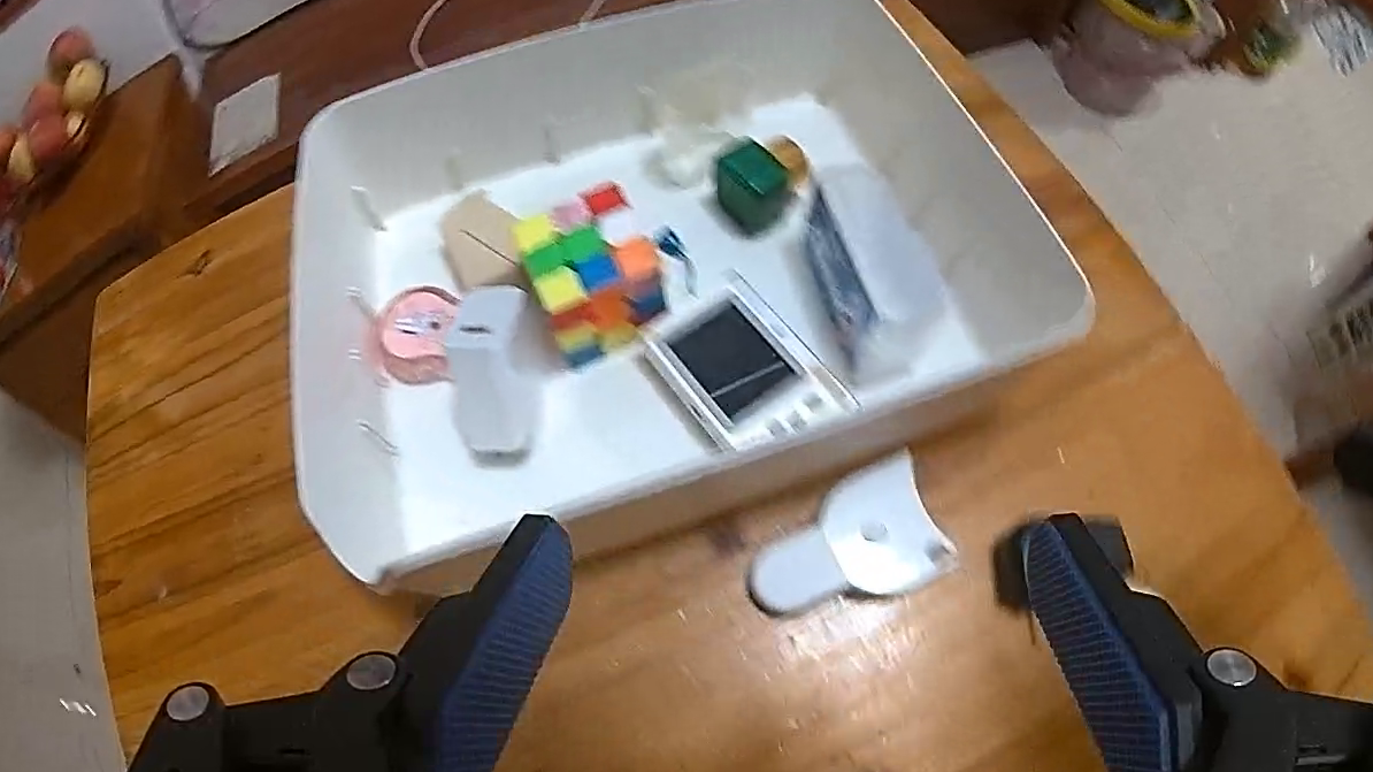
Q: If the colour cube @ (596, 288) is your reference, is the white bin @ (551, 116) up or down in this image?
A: Up.
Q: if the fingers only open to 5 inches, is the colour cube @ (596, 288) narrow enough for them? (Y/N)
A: Y.
